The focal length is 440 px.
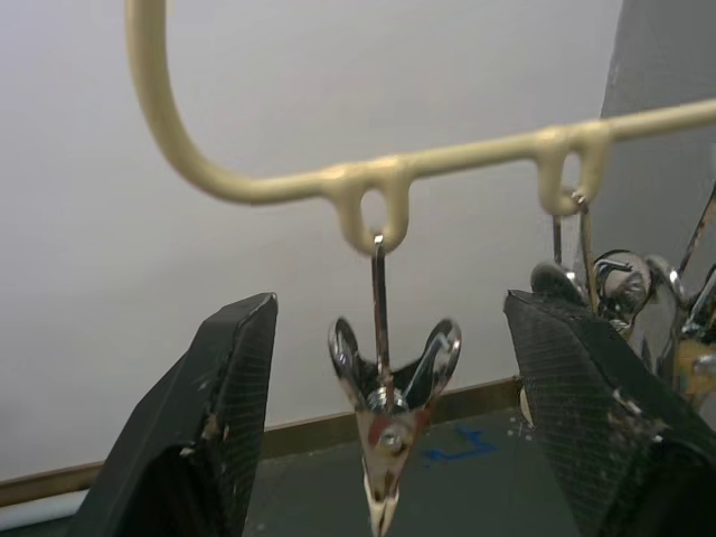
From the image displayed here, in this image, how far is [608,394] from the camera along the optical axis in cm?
6.4

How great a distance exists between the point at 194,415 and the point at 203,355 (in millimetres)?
13

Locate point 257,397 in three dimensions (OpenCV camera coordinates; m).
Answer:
(-0.018, 0.024, 0.081)

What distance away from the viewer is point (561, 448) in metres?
0.078

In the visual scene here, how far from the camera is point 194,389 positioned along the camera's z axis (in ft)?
0.211

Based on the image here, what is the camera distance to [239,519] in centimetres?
7.0

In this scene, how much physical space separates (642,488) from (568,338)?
0.97 inches

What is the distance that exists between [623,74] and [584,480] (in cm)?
89.6

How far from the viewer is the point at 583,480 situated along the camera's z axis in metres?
0.070

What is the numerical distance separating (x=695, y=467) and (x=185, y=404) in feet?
0.225

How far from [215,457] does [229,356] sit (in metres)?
0.015

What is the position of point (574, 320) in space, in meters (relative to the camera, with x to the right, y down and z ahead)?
(0.040, 0.010, 0.078)

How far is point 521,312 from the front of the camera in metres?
0.096

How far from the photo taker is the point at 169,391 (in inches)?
2.55

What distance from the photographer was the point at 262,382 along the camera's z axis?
85 millimetres

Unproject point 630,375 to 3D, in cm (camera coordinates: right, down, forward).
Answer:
(4.2, 1.6, 6.5)

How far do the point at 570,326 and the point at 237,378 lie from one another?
0.058 metres

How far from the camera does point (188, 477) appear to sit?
0.192ft
